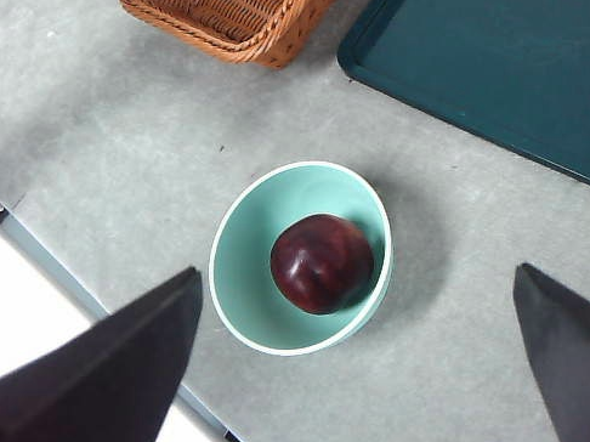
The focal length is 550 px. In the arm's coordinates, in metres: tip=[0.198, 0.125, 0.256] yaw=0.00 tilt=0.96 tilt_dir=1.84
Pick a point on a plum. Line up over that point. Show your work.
Plum: at (321, 264)
Spot straight below the gripper: (502, 404)
Offset right in the picture ~ -0.084 m
Offset up in the picture ~ 0.068 m
Picture right, in the arm's axes = (cos(yaw), sin(yaw)) = (cos(0.00), sin(0.00)) = (1.000, 0.000)
Picture up, in the arm's axes = (-sin(yaw), cos(yaw)) = (0.000, 1.000)
Move = offset right * picture right + offset up * picture up = -0.084 * (1.000, 0.000) + 0.068 * (0.000, 1.000) = (-0.084, 0.068) m
New position = tip + move = (0.198, 0.125) + (-0.084, 0.068) = (0.114, 0.193) m
Length of the move = sqrt((-0.084)**2 + 0.068**2) = 0.108 m
Lined up already (within 0.02 m)? 0.108 >= 0.02, so no
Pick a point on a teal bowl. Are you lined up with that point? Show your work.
Teal bowl: at (242, 276)
Spot straight below the gripper: (502, 404)
Offset right in the picture ~ -0.149 m
Offset up in the picture ~ 0.075 m
Picture right, in the arm's axes = (cos(yaw), sin(yaw)) = (cos(0.00), sin(0.00)) = (1.000, 0.000)
Picture up, in the arm's axes = (-sin(yaw), cos(yaw)) = (0.000, 1.000)
Move = offset right * picture right + offset up * picture up = -0.149 * (1.000, 0.000) + 0.075 * (0.000, 1.000) = (-0.149, 0.075) m
New position = tip + move = (0.198, 0.125) + (-0.149, 0.075) = (0.049, 0.200) m
Length of the move = sqrt((-0.149)**2 + 0.075**2) = 0.167 m
Lined up (within 0.02 m)? 0.167 >= 0.02, so no
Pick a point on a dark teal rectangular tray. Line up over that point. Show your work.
Dark teal rectangular tray: at (543, 57)
Spot straight below the gripper: (502, 404)
Offset right in the picture ~ 0.061 m
Offset up in the picture ~ 0.224 m
Picture right, in the arm's axes = (cos(yaw), sin(yaw)) = (cos(0.00), sin(0.00)) = (1.000, 0.000)
Picture up, in the arm's axes = (-sin(yaw), cos(yaw)) = (0.000, 1.000)
Move = offset right * picture right + offset up * picture up = 0.061 * (1.000, 0.000) + 0.224 * (0.000, 1.000) = (0.061, 0.224) m
New position = tip + move = (0.198, 0.125) + (0.061, 0.224) = (0.259, 0.349) m
Length of the move = sqrt(0.061**2 + 0.224**2) = 0.232 m
Lined up already (within 0.02 m)? 0.232 >= 0.02, so no
